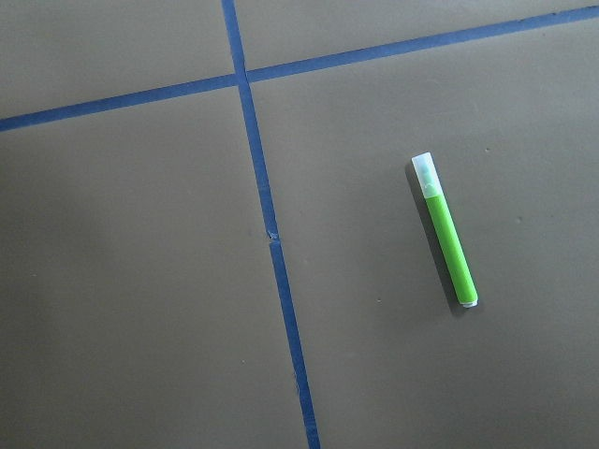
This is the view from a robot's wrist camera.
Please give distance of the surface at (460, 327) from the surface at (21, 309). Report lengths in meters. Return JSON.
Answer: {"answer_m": 0.370}
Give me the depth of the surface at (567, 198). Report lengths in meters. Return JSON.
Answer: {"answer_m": 0.366}
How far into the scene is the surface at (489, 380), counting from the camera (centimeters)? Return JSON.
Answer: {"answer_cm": 36.9}
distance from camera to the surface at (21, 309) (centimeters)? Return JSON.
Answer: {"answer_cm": 36.3}
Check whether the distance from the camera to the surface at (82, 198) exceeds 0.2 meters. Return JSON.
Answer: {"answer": true}
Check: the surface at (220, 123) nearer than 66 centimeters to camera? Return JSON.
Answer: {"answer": true}
